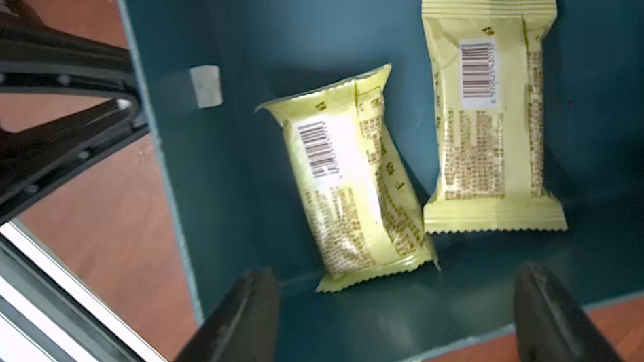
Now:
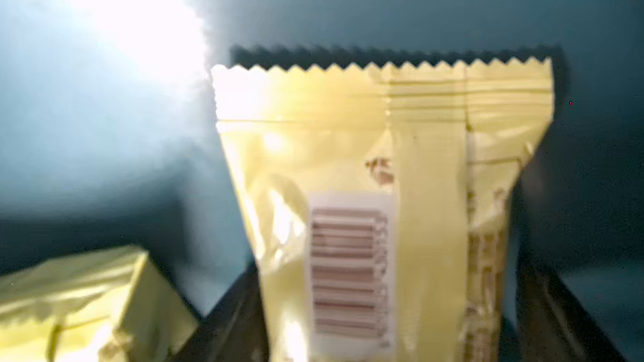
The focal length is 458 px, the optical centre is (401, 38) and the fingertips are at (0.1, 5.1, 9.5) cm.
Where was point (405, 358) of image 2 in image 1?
[502, 110]
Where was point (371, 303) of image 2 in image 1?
[488, 82]
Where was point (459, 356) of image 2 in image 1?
[526, 111]
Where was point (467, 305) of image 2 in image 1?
[528, 84]
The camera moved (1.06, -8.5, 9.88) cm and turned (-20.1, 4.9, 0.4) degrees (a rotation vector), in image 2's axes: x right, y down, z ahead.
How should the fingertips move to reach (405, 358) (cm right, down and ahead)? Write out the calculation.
Match in image 1: (502, 110)
Lens distortion: small
Corrected for the turn = (502, 110) rotated by (20.1, -4.9, -0.4) degrees = (462, -53)
Disparity in y = -53 - 358 = -411 px
Pixels from centre = -53 - 38 = -91 px
Depth = (focal length * move down - pixels from centre * move ahead) / disparity = (458 * (-8.5) - (-91) * 9.88) / (-411) = (-3893 - (-899.08)) / (-411) = -2993.92 / (-411) = 7.3 cm
Right of the camera ~ 0.1 cm
Down from the camera ~ 4.8 cm
From the fingertips = (right, down, depth) - fingertips = (0.1, 4.8, 7.3) - (0.1, 5.1, 9.5) = (0.0, -0.3, -2.2) cm
If I closed now, would that point be between the fingertips? maybe
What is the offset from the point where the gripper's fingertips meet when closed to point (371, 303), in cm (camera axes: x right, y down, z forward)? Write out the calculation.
Match in image 1: (488, 82)
Lens distortion: small
Corrected for the turn = (488, 82) rotated by (20.1, -4.9, -0.4) degrees = (449, -82)
Disparity in y = -82 - 303 = -385 px
Pixels from centre = -82 - 38 = -120 px
Depth = (focal length * move down - pixels from centre * move ahead) / disparity = (458 * (-8.5) - (-120) * 9.88) / (-385) = (-3893 - (-1185.6)) / (-385) = -2707.4 / (-385) = 7.0 cm
Right of the camera ~ -0.5 cm
Down from the camera ~ 3.8 cm
From the fingertips = (right, down, depth) - fingertips = (-0.5, 3.8, 7.0) - (0.1, 5.1, 9.5) = (-0.6, -1.3, -2.5) cm
If I closed now, would that point be between the fingertips? no
